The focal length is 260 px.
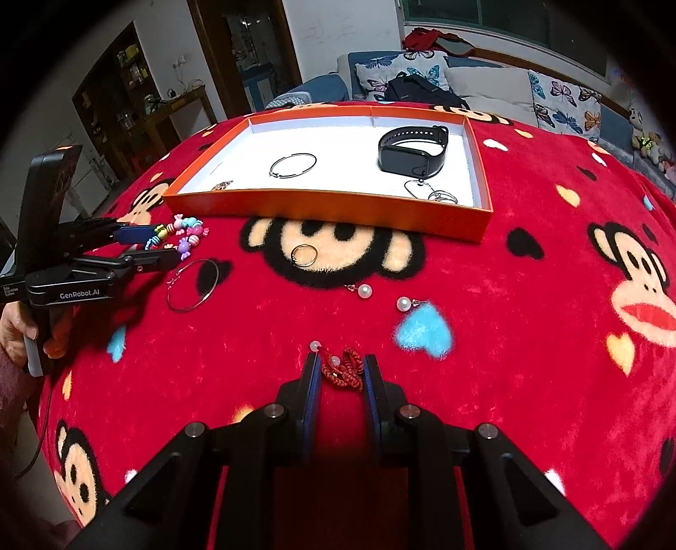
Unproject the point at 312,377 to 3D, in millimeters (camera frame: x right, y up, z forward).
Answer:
(-10, -32, 94)

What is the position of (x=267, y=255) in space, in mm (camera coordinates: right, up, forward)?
(-50, 26, 176)

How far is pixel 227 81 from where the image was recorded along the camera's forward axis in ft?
5.396

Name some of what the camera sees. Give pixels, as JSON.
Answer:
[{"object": "gold ring", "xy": [304, 254]}, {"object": "red knotted cord bracelet", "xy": [343, 369]}]

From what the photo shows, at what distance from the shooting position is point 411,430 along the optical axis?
6.6 centimetres

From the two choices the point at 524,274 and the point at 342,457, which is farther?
the point at 524,274

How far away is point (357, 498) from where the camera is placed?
85 mm

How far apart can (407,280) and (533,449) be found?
0.120 metres

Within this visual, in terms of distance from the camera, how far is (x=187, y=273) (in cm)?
17.9

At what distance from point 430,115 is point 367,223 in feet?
0.620

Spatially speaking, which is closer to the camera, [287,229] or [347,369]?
[347,369]

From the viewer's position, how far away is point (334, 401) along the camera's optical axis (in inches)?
4.50

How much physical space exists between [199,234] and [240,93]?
2656mm

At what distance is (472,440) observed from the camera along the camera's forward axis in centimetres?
6.1

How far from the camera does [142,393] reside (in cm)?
12.5

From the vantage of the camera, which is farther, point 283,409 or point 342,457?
point 342,457

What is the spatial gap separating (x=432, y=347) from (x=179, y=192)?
284 millimetres

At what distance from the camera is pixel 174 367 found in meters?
0.134
